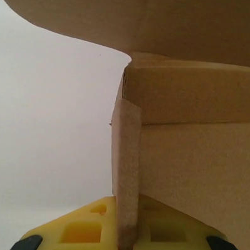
Give the 3D distance separating the spot at pixel (2, 230) and the paper box located at (227, 175). I need it in centimetres. Answer in JSON.
=> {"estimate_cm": 19.1}
Distance of the spot at pixel (2, 230) from the lens, in centimetres? Answer in JSON.
=> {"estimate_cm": 21.4}
I need to know if the paper box located at (227, 175) is closer than 33 cm to the camera. Answer in JSON.
=> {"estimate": true}
Estimate the real-world distance between the spot at pixel (233, 170) and the spot at pixel (18, 67). I need it in centimetres. Answer in JSON.
=> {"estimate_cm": 27.1}
